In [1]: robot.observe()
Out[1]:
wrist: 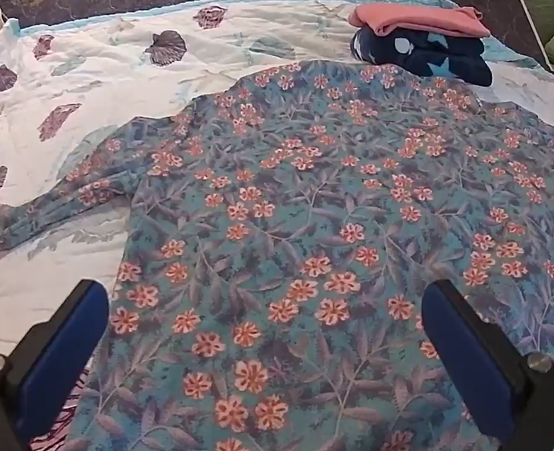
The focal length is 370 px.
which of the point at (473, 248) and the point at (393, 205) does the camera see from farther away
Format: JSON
{"estimate": "point at (393, 205)"}
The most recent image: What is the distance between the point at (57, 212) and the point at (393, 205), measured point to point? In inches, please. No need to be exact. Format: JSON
{"estimate_in": 12}
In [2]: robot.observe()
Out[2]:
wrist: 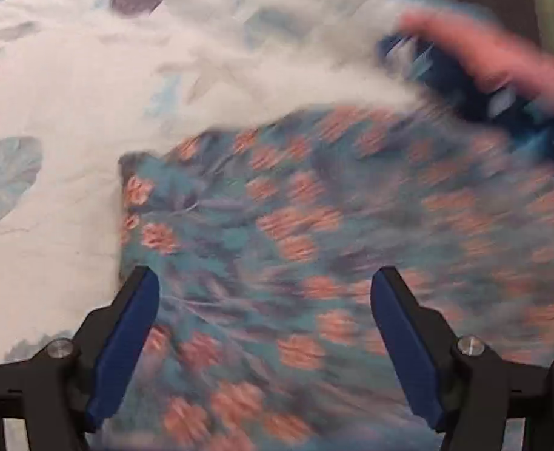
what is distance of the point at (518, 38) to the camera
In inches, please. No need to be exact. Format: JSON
{"estimate_in": 32}
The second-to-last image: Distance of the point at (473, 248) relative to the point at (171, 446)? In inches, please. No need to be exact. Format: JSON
{"estimate_in": 10}
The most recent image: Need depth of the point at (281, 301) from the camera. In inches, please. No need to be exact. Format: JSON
{"estimate_in": 7}
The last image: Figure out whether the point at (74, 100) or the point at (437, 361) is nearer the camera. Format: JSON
{"estimate": "point at (437, 361)"}
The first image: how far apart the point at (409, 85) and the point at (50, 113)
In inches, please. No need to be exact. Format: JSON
{"estimate_in": 26}
